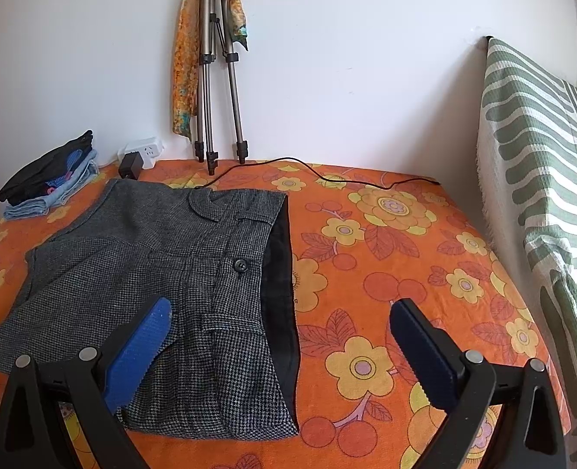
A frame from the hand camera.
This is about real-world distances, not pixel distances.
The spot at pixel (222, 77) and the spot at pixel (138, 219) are 0.362 m apart.
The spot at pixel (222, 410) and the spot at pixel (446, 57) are 0.713 m apart.
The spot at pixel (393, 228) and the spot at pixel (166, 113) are 0.556 m apart.
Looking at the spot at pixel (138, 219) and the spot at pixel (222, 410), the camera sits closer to the spot at pixel (222, 410).
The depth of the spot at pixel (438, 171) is 0.588 m.
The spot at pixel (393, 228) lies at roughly 0.411 m from the camera.
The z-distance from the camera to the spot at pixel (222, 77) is 0.497 m.
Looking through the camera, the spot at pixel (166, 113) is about 0.546 m away.
